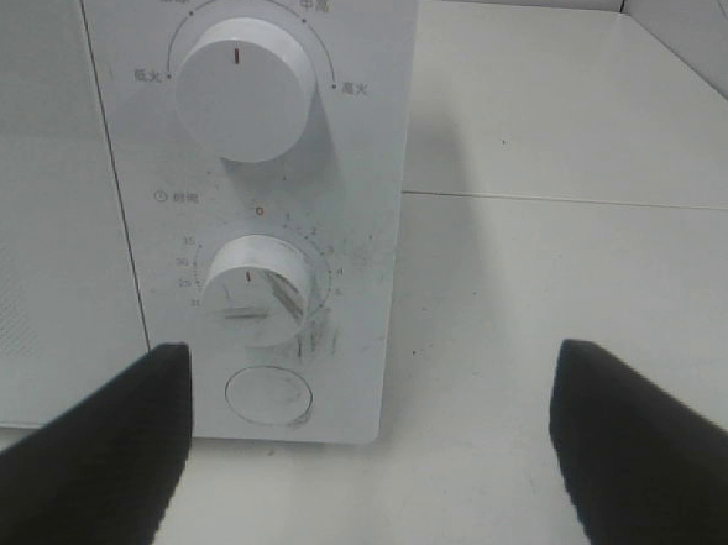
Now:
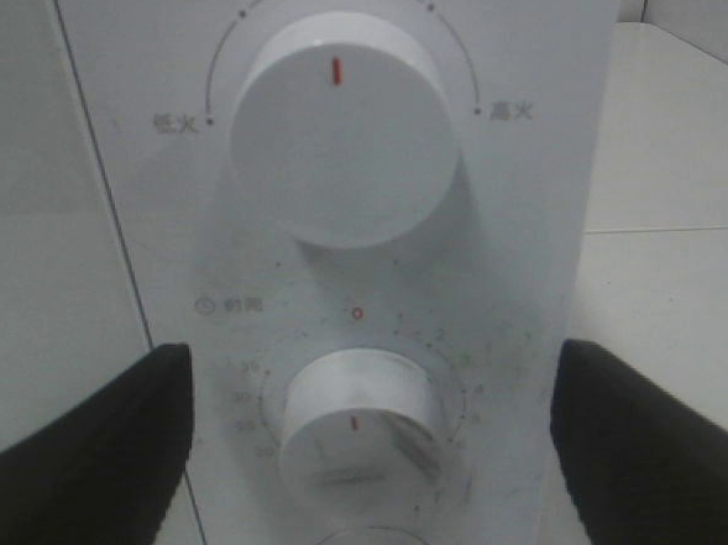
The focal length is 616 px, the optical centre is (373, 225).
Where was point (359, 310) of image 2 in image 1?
[260, 209]
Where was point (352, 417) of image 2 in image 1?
[247, 272]
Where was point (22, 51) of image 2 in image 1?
[56, 22]
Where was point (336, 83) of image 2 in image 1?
[237, 63]
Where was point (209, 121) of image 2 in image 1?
[168, 76]
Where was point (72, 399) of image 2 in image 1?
[69, 252]
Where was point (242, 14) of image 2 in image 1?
[191, 13]
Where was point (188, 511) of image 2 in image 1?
[143, 341]
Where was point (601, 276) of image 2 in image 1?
[511, 233]
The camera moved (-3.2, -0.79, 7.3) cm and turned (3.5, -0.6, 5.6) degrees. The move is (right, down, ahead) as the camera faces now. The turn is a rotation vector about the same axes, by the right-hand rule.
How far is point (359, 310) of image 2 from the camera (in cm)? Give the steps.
Same point in image 1: (260, 209)
Lens distortion: small
Corrected for the turn = (260, 209) rotated by (-3.5, 0.6, -5.6) degrees = (267, 257)
Disparity in x = 267 − 359 = -92 px
Pixels from centre = 267 − 373 = -106 px
Depth = (focal length × move right − pixels from centre × move ahead) ÷ disparity = (616 × (-3.2) − (-106) × 7.3) ÷ (-92) = (-1971.2 − (-773.8)) ÷ (-92) = -1197.4 ÷ (-92) = 13.0 cm
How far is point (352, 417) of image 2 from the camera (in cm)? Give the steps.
Same point in image 1: (247, 272)
Lens distortion: small
Corrected for the turn = (247, 272) rotated by (-3.5, 0.6, -5.6) degrees = (260, 322)
Disparity in y = 322 − 417 = -95 px
Pixels from centre = 322 − 225 = 97 px
Depth = (focal length × move down − pixels from centre × move ahead) ÷ disparity = (616 × (-0.79) − 97 × 7.3) ÷ (-95) = (-486.64 − 708.1) ÷ (-95) = -1194.74 ÷ (-95) = 12.6 cm
